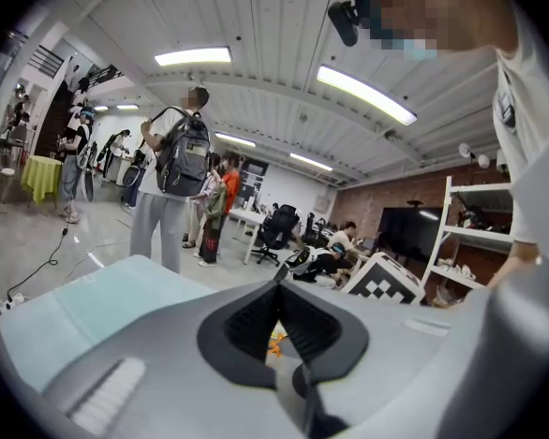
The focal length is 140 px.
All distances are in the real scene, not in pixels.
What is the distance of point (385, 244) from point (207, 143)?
2.774 m

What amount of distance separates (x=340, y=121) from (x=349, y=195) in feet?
9.298

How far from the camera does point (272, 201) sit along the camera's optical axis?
4.381 m

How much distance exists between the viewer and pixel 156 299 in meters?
0.343

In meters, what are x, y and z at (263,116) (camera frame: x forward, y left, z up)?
(2.749, 0.240, 2.337)

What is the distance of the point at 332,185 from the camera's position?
4.313 m

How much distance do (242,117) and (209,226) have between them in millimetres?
2948

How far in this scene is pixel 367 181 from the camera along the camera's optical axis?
11.266 ft

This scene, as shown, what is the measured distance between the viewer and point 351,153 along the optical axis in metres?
3.010

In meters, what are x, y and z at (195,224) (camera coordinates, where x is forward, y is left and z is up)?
(2.023, 1.228, -0.080)

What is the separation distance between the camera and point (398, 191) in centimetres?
239.6

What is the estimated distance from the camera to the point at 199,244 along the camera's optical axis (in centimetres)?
226.8

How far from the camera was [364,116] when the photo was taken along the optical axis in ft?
5.658

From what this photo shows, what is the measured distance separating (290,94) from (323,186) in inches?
120.84

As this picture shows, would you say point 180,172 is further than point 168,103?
No

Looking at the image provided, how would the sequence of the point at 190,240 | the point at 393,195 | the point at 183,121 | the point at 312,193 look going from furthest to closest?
1. the point at 312,193
2. the point at 393,195
3. the point at 190,240
4. the point at 183,121

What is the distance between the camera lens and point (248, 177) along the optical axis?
14.590ft

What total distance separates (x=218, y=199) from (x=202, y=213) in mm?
566

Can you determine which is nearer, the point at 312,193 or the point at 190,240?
the point at 190,240

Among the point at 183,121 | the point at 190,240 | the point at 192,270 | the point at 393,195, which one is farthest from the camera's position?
the point at 393,195

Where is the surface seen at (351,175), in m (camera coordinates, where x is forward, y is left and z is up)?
(3.771, -2.294, 1.292)

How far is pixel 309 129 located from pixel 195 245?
324.4 cm

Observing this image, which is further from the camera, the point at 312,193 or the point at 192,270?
the point at 312,193
